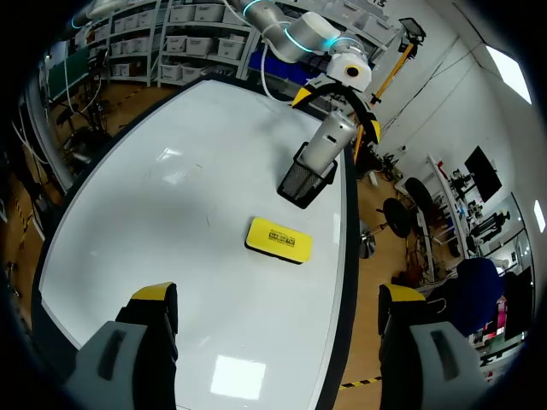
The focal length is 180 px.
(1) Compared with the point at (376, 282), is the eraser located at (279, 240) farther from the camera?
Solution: no
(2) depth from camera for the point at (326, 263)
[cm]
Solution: Roughly 32.8 cm from the viewpoint.
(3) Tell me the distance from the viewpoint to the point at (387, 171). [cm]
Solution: Depth: 240.3 cm.
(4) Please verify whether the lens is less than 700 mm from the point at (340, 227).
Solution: yes
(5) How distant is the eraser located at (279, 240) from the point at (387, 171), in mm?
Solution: My estimate is 2794 mm.
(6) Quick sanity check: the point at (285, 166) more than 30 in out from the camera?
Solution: no
